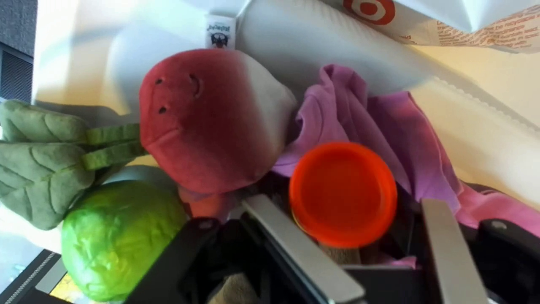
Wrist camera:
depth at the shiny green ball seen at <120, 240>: 178 mm.
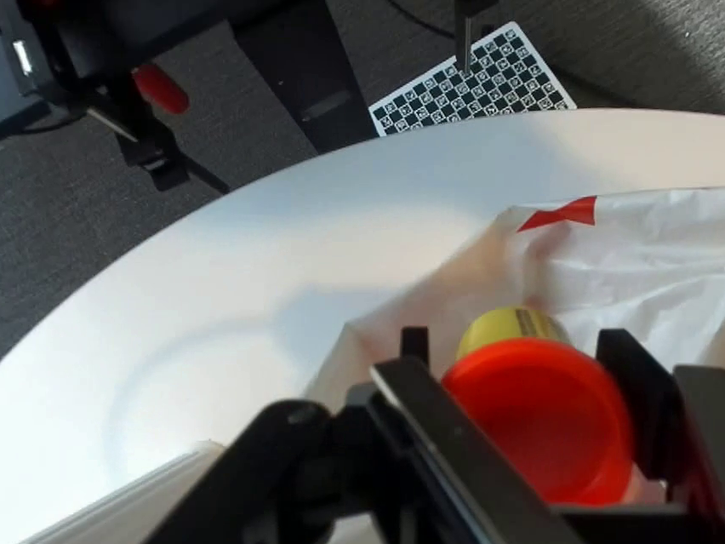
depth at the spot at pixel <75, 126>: 1261 mm.
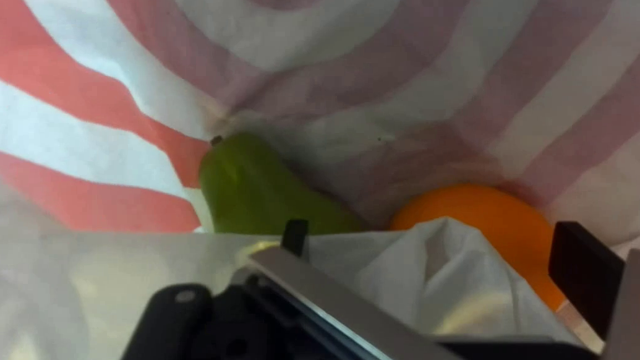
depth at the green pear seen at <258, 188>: 185 mm.
